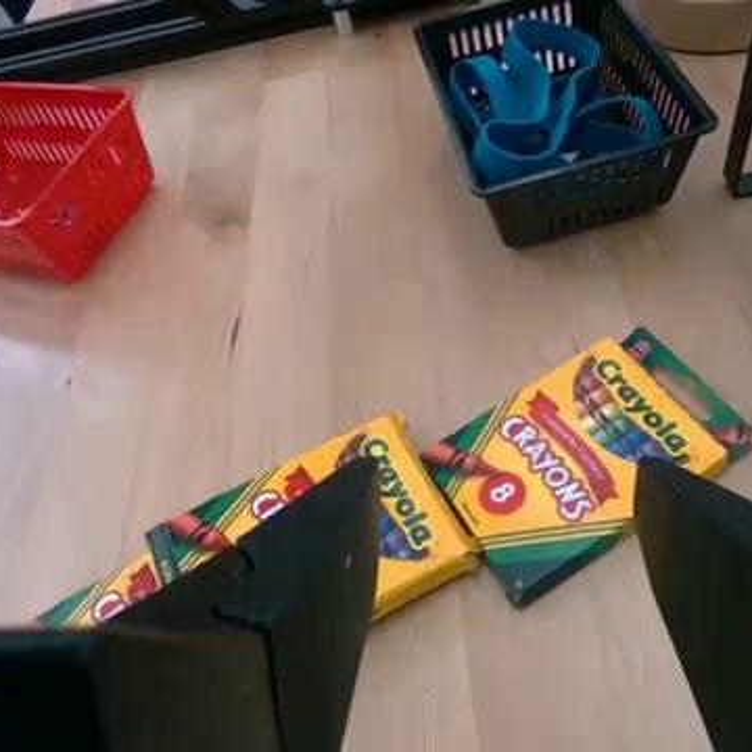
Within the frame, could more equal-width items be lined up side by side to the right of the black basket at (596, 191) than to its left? no
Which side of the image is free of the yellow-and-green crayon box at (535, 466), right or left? left
